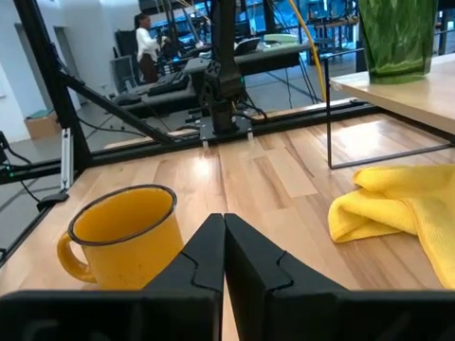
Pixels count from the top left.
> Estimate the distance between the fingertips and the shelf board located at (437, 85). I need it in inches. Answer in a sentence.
The shelf board located at (437, 85) is located 13.0 inches from the end effector's fingertips.
